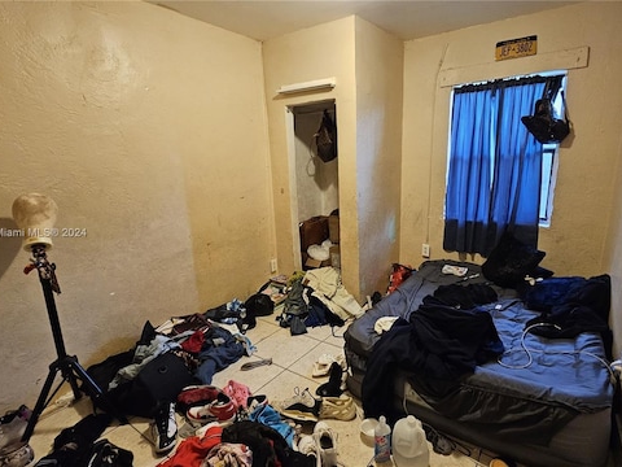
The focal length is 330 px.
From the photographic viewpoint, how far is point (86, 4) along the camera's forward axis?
7.09 ft

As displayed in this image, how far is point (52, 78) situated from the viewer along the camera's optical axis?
2.08 metres

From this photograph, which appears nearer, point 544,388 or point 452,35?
point 544,388

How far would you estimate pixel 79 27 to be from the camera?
84.5 inches

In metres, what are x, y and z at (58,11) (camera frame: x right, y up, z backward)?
(-1.45, 1.29, -2.06)

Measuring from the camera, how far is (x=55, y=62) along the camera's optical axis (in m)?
2.08

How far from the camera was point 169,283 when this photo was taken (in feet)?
9.15

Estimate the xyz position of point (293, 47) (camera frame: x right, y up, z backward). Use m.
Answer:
(-0.14, 1.66, -3.00)

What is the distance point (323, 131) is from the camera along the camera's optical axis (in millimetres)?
3564

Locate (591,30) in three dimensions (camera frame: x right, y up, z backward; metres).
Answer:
(2.09, 1.51, -2.33)

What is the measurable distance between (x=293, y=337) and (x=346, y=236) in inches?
39.5

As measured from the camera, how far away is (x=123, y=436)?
1.94 metres

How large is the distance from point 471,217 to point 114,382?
3.10 meters

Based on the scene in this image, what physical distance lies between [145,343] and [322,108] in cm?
280

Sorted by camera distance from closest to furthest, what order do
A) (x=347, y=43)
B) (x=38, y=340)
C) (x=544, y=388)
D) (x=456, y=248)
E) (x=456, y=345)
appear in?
(x=544, y=388)
(x=456, y=345)
(x=38, y=340)
(x=347, y=43)
(x=456, y=248)

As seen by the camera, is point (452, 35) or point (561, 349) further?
point (452, 35)

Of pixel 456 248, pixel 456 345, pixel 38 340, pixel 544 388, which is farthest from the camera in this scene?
pixel 456 248

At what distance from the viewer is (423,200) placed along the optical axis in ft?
11.1

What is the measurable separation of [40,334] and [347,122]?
257 centimetres

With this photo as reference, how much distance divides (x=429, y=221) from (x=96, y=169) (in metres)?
2.88

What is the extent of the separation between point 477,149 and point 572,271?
1.33m

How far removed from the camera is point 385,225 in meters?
3.37

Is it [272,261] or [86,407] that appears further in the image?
[272,261]
